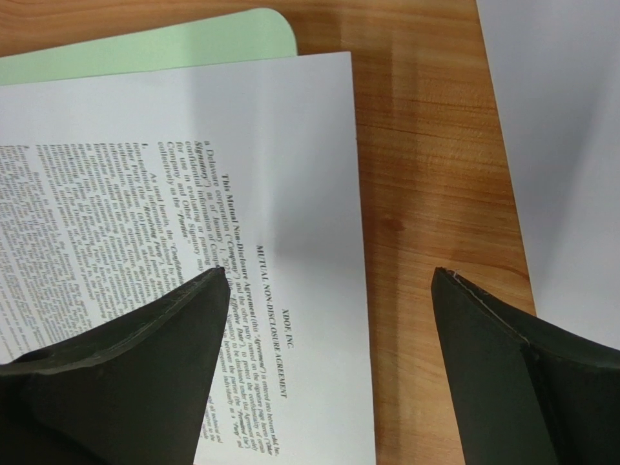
Prompt: how much behind the surface at (593,363) is the printed sheet at (164,165)
[A] 8.1 cm
[B] 13.0 cm
[C] 33.7 cm
[D] 20.9 cm
Response: B

Prompt: how much behind the surface at (507,20) is the surface at (232,208)
[A] 3.6 cm
[B] 6.4 cm
Response: B

Prompt: how much behind the surface at (569,41) is the surface at (208,194)
[A] 15.7 cm
[B] 7.0 cm
[C] 10.5 cm
Response: B

Prompt: how much behind the surface at (84,431) is the surface at (288,233)
[A] 11.6 cm
[B] 8.0 cm
[C] 16.7 cm
Response: A

Prompt: Compute the norm of the vector from the printed sheet at (164,165) to the surface at (569,41).
[A] 9.0 cm
[B] 54.2 cm
[C] 29.8 cm
[D] 16.4 cm
Response: D

Prompt: Distance from the surface at (84,431) to the surface at (208,194)?
[A] 6.0 cm
[B] 13.3 cm
[C] 9.0 cm
Response: B

